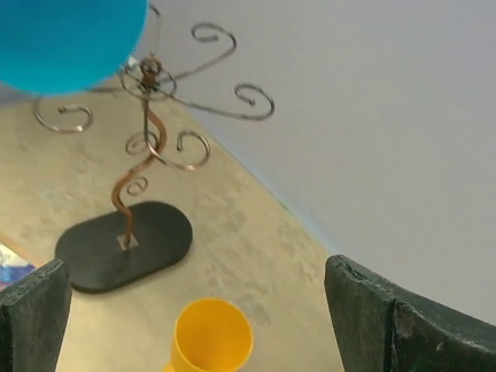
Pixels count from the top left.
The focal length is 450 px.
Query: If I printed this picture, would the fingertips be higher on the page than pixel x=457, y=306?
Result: yes
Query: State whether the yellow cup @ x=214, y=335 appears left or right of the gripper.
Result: right
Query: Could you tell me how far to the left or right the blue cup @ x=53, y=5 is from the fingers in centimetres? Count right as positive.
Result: -6.1
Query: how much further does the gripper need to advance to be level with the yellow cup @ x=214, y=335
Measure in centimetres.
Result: 13.9
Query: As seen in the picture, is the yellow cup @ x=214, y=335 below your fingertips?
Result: yes
